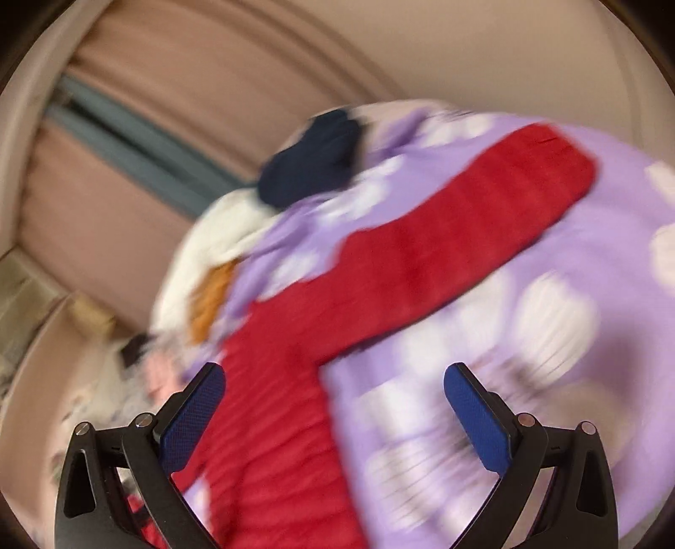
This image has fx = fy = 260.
- the sleeve at (464,228) depth: 21 centimetres
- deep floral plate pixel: no deep floral plate in view
